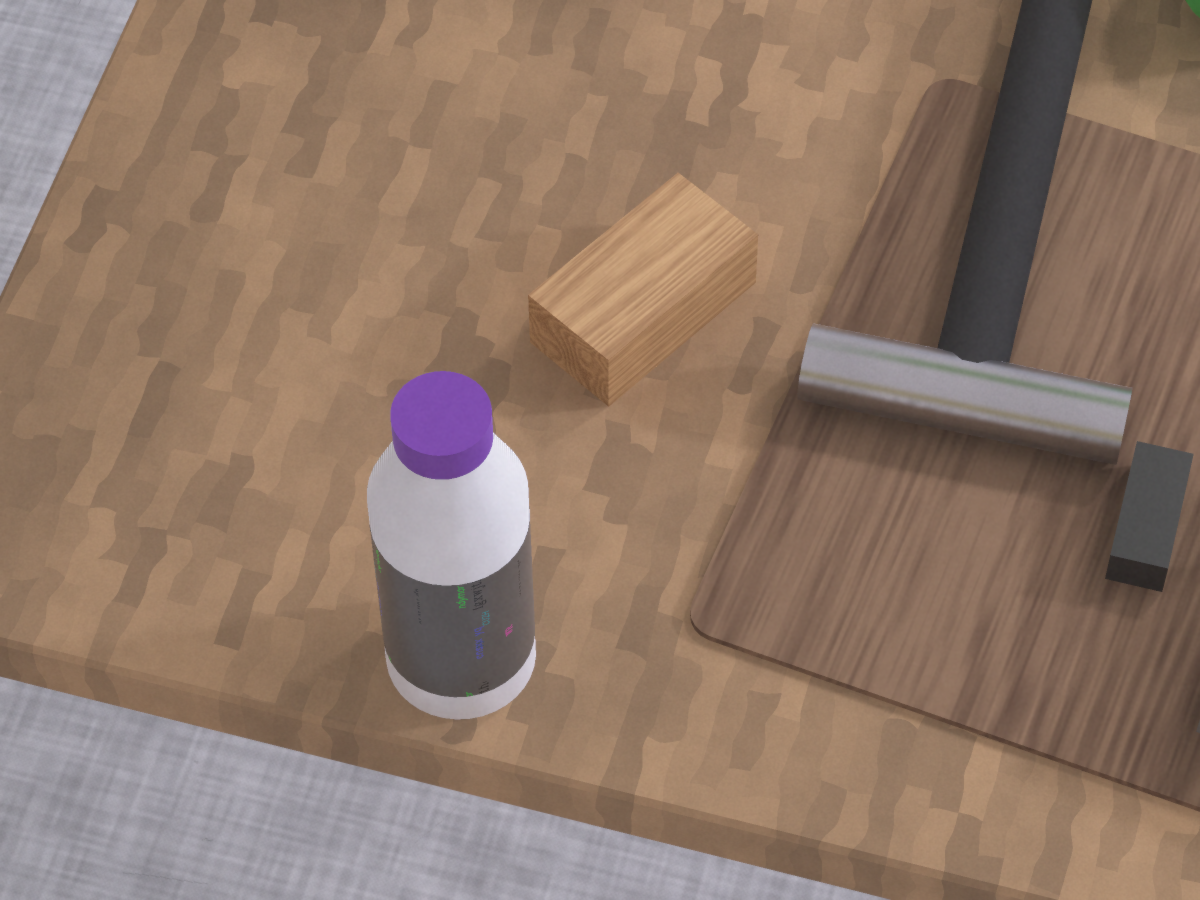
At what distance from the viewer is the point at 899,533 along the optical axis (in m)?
1.157

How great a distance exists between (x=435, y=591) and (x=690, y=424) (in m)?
0.162

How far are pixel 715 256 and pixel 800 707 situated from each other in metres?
0.166

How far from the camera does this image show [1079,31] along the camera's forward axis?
1.250m

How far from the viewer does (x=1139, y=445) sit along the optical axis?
1.157 metres

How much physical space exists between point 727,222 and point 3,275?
110.1cm

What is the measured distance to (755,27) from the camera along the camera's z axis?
1281 millimetres

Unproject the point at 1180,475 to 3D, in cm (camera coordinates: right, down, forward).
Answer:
(19.4, 0.9, 115.1)

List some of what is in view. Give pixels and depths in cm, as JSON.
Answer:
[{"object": "block", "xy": [643, 288], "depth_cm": 118.1}]

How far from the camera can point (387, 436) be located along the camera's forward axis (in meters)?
1.183

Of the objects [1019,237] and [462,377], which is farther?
[1019,237]

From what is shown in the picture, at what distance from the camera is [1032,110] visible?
1.222 metres

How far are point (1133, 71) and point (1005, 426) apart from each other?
7.12 inches

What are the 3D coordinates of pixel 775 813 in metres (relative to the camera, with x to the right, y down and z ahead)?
(0.056, 0.116, 1.104)

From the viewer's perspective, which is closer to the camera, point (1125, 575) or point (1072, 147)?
point (1125, 575)

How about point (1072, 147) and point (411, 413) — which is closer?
point (411, 413)

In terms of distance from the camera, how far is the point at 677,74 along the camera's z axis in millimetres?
1269

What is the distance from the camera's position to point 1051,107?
1.226 metres
